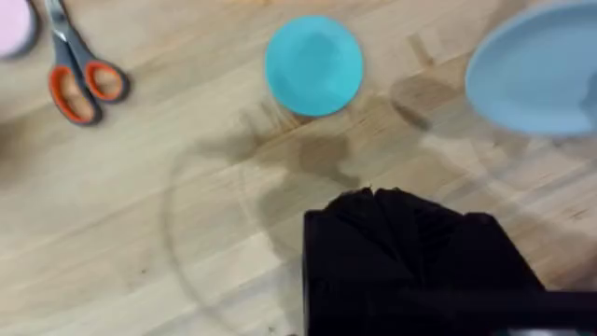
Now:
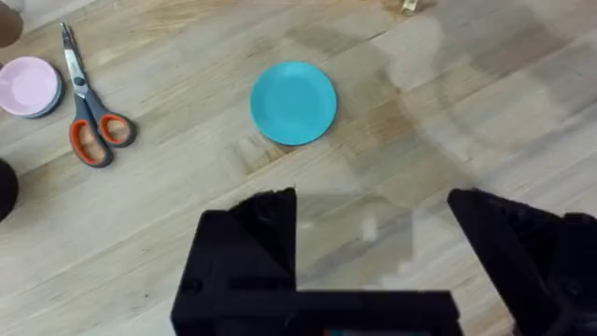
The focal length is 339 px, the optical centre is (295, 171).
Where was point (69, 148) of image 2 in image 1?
[49, 100]
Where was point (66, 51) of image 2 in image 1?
out of view
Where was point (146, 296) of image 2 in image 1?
[143, 272]
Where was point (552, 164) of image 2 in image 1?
[577, 156]
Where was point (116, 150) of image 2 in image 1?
[105, 107]
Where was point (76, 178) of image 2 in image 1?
[58, 137]
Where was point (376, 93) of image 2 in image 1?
[407, 63]
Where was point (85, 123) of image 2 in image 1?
[67, 71]
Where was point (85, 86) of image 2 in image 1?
[65, 23]
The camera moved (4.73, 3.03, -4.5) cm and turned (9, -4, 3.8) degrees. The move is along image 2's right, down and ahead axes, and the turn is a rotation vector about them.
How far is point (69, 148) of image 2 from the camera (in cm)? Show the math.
Same point in image 1: (49, 100)
Lens distortion: small
With the camera's turn undone = (49, 100) rotated by (-9, 4, -3.8) degrees = (85, 171)
Disparity in y = 171 - 148 = 23 px
Pixels from centre = 171 - 171 = 0 px
Depth = (focal length * move down - pixels from centre * move ahead) / disparity = (339 * 3.03 - 0 * (-4.5)) / 23 = (1027.17 - 0) / 23 = 1027.17 / 23 = 44.7 cm
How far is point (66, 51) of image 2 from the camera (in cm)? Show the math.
Same point in image 1: out of view, so can't triangulate
Depth by eye: about 45.8 cm
